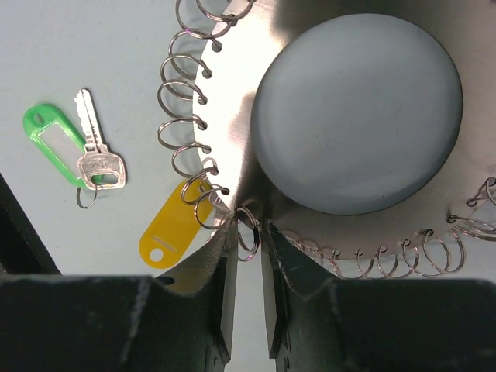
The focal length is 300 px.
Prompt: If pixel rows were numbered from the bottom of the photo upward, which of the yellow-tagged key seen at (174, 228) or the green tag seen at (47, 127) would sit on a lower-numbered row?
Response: The yellow-tagged key

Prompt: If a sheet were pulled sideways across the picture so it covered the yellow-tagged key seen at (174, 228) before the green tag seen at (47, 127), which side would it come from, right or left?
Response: Right

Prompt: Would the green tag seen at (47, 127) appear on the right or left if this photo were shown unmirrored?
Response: Left

